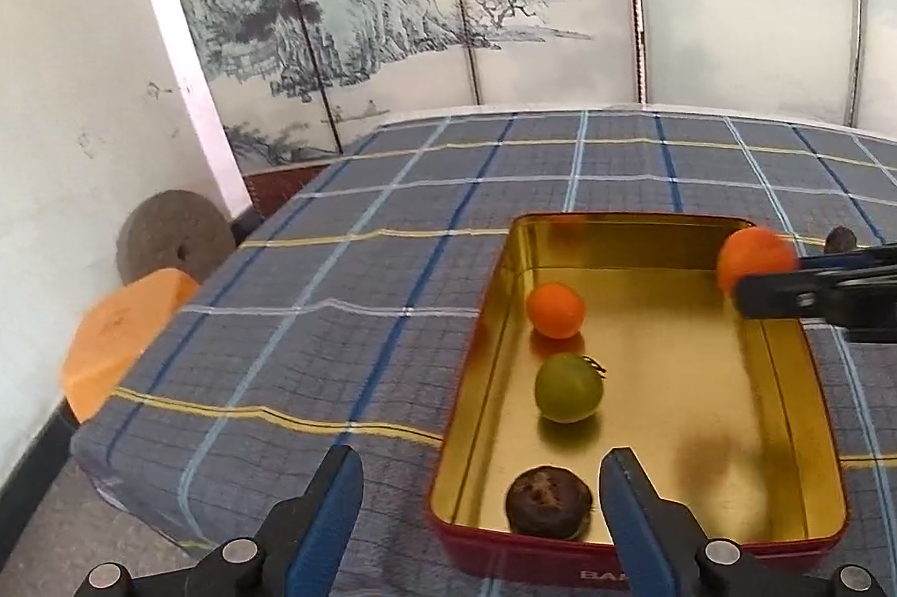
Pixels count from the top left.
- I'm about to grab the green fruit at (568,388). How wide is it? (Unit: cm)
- 4 cm.
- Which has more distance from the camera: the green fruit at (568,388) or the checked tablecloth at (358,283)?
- The checked tablecloth.
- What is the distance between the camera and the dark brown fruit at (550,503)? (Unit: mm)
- 200 mm.
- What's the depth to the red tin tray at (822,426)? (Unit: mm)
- 179 mm.
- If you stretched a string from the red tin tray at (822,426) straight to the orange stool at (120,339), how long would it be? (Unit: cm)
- 96 cm.
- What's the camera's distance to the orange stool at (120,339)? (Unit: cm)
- 70 cm.
